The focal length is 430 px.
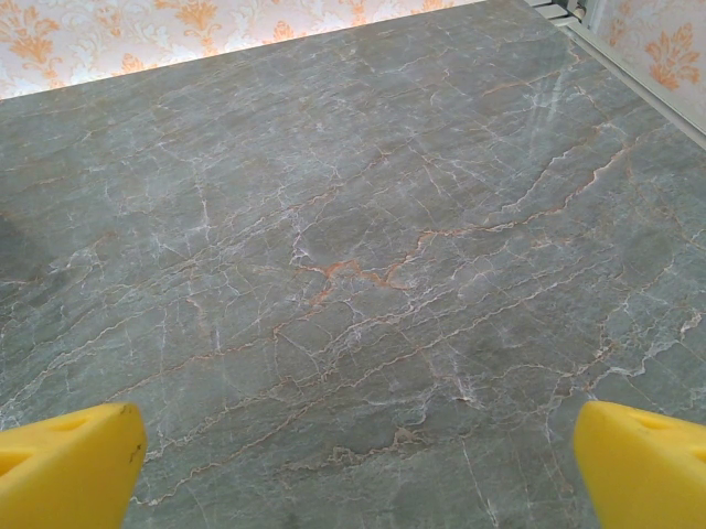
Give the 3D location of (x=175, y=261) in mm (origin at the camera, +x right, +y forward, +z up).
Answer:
(-93, 221, 0)

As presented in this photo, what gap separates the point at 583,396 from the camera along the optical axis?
0.514 ft

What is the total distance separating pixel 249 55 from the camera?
361 mm

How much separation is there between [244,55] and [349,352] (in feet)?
0.966

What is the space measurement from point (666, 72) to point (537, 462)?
357 millimetres

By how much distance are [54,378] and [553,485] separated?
20.2cm

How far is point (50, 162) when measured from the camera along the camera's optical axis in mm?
293

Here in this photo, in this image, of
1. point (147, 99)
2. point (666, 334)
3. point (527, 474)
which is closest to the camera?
point (527, 474)

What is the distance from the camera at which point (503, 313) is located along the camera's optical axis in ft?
0.597

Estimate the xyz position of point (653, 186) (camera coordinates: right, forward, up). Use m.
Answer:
(0.151, 0.218, 0.038)

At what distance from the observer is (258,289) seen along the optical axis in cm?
20.4

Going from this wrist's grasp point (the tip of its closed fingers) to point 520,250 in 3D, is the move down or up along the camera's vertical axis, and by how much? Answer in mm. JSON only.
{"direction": "up", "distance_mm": 40}

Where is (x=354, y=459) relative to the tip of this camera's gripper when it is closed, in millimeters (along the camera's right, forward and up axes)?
(-1, 59, -35)

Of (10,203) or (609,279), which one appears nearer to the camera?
(609,279)

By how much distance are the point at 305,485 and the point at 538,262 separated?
135 millimetres

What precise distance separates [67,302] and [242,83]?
8.10 inches

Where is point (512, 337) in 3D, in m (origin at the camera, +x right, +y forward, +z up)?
(0.063, 0.175, -0.031)

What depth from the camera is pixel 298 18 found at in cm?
39.2

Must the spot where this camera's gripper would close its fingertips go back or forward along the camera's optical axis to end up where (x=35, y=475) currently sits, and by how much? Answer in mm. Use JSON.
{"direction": "back", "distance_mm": 28}

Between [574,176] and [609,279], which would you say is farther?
[574,176]

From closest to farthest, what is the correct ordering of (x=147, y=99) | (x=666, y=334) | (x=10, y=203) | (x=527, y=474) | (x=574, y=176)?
(x=527, y=474), (x=666, y=334), (x=574, y=176), (x=10, y=203), (x=147, y=99)

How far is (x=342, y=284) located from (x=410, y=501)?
0.307 feet

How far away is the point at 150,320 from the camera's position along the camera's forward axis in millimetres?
199

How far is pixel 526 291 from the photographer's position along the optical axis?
0.187m

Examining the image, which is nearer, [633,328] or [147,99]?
[633,328]

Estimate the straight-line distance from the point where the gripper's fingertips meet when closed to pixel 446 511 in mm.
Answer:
71

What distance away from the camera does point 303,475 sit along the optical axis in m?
0.150
